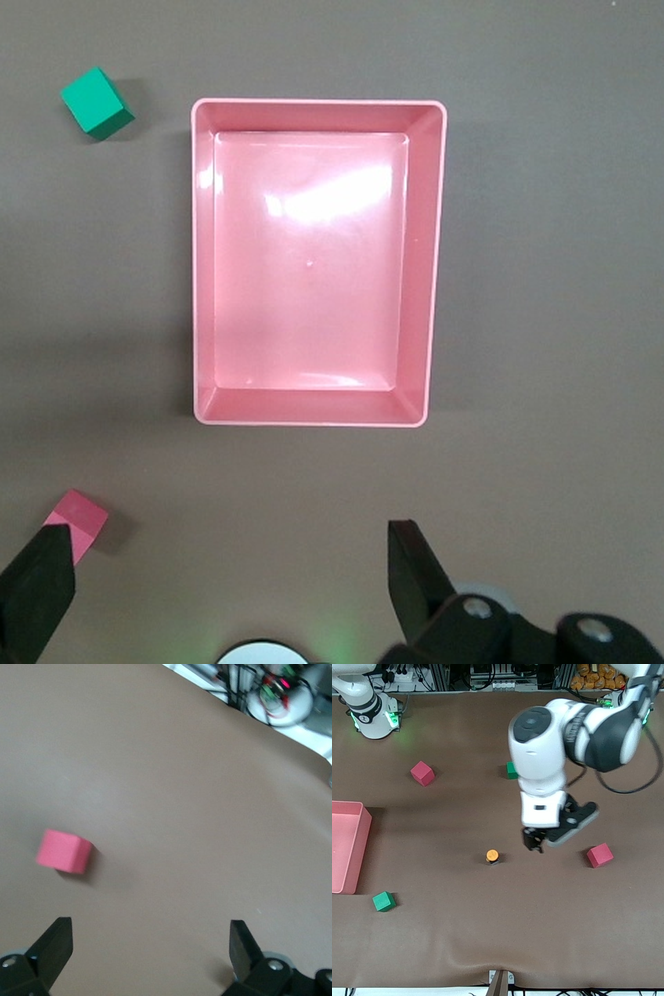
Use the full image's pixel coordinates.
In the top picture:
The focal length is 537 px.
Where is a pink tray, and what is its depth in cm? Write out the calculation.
Pixel: (311, 417)
Edges: (315, 425), (319, 101)
Size in pixels = √((319 − 315)² + (425 − 101)²) = 324 px
Physical size ≈ 32.3 cm
Distance = focal length × physical size ÷ size in pixels = 537 × 32.3 ÷ 324 = 53.5 cm
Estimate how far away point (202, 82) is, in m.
0.587
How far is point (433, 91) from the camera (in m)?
0.585
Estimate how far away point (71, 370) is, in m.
0.652
